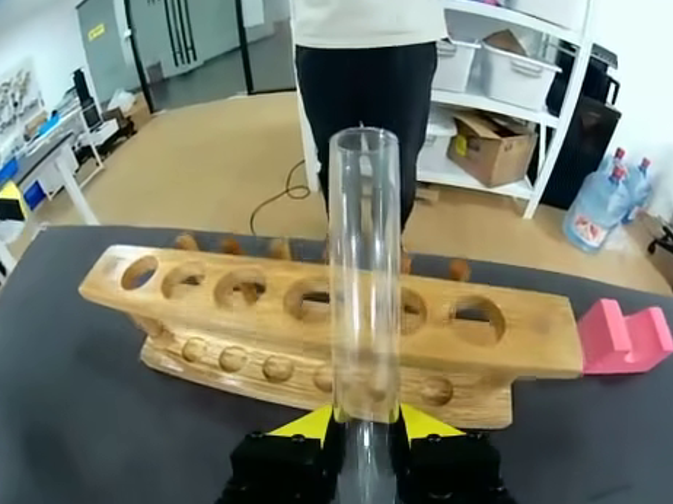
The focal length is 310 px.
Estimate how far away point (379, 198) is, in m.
0.099
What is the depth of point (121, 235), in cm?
24.8
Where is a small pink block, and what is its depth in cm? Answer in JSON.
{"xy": [621, 343], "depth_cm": 15.4}
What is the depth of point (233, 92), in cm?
254.7
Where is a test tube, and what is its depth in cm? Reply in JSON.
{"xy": [364, 153], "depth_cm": 9.9}
